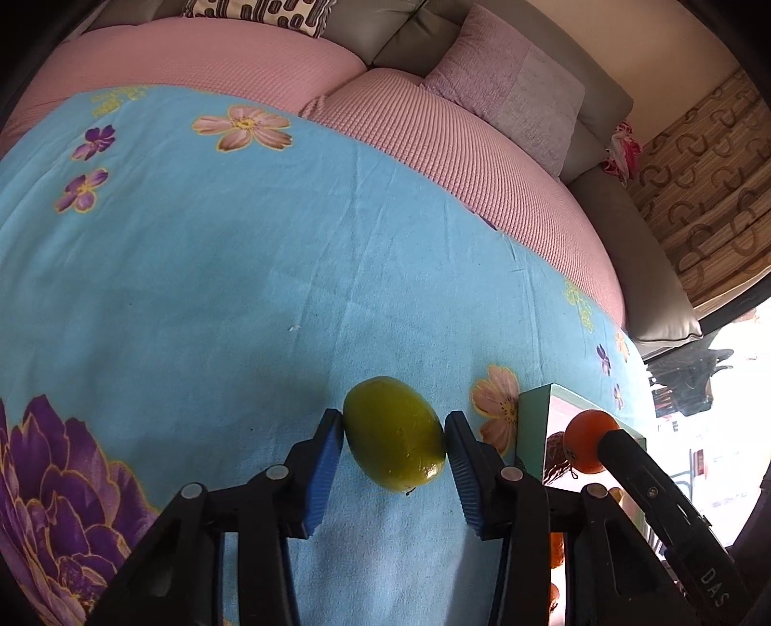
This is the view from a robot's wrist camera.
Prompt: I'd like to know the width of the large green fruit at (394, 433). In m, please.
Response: 0.038m

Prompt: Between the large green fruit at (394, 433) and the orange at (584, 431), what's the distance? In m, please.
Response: 0.097m

